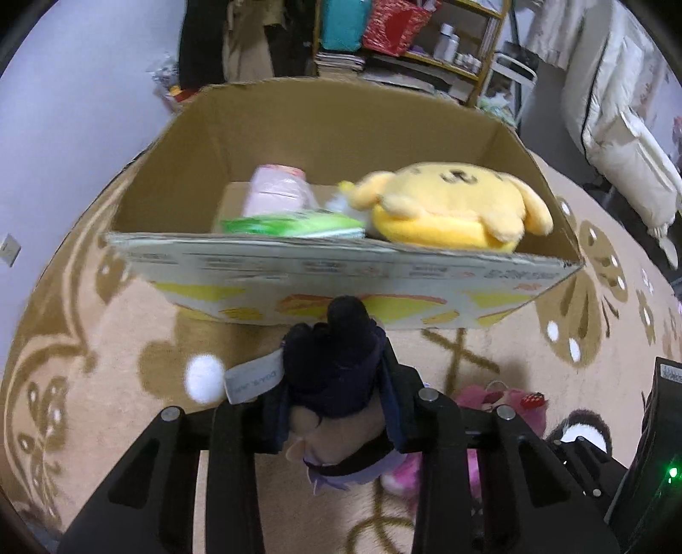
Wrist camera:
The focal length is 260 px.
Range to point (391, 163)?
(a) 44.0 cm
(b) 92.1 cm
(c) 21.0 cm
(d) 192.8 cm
c
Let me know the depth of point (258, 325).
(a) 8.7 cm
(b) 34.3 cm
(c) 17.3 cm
c
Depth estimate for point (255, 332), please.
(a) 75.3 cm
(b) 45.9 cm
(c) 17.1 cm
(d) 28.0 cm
c
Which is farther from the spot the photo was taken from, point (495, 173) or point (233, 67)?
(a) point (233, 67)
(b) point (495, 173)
a
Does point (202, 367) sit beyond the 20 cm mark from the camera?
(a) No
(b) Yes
a
